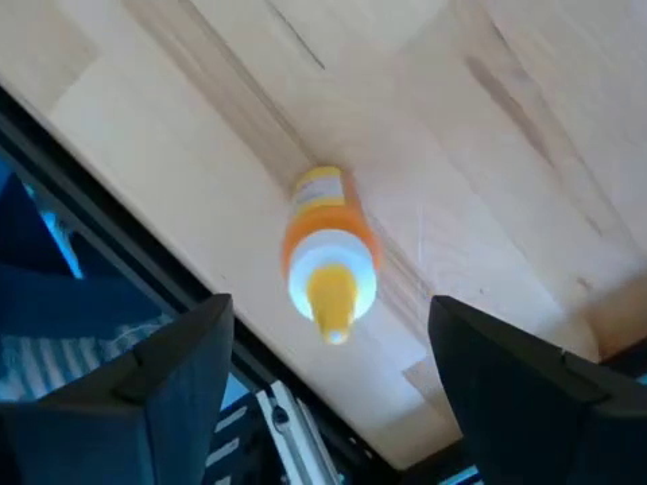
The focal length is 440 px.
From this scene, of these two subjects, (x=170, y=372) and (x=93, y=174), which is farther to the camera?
(x=93, y=174)

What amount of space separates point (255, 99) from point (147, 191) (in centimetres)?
7.4

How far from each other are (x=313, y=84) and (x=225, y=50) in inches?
1.68

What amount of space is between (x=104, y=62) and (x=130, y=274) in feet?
0.350

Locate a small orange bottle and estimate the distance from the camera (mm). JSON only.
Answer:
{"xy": [325, 259], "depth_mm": 137}

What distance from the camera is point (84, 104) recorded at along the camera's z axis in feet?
0.669

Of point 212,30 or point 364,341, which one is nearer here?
point 212,30

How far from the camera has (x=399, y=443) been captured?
0.939 feet

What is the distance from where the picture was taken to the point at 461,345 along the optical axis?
9.1 cm

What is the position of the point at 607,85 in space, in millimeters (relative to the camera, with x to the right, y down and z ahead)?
(128, -71, 205)

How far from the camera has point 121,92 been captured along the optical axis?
0.663ft

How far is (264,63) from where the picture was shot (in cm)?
19.9

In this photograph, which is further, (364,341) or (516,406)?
(364,341)

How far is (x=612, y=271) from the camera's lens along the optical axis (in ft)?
0.787

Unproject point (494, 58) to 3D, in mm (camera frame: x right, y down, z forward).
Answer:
(76, -82, 199)

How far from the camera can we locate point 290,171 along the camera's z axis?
21.8 cm

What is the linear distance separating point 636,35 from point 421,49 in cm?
9.2

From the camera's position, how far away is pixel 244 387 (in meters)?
0.256
